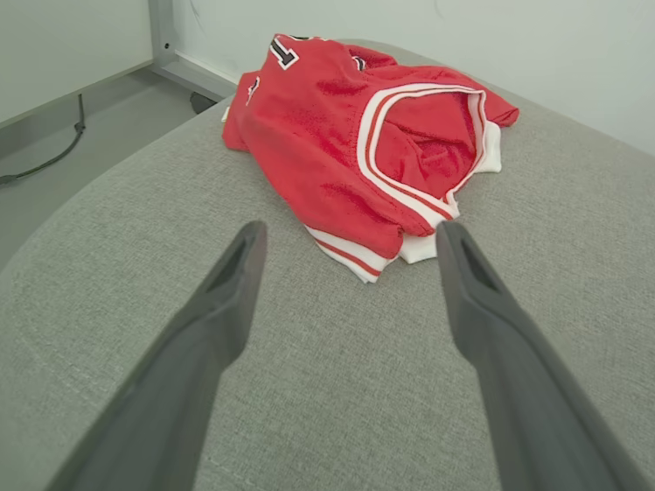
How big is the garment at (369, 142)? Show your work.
Actual size ≈ 15.7 cm
Edges: (264, 63), (459, 209)
Size in pixels = √((459 - 264)² + (209 - 63)²) = 244 px
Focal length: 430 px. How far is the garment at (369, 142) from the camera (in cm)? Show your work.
Depth = focal length · actual size / size in pixels = 430 · 15.7 / 244 = 27.7 cm
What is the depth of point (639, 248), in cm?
30.4
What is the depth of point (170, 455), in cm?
6.1
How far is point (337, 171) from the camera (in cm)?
24.9
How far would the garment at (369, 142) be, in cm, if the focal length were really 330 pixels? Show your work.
Depth = focal length · actual size / size in pixels = 330 · 15.7 / 244 = 21.2 cm
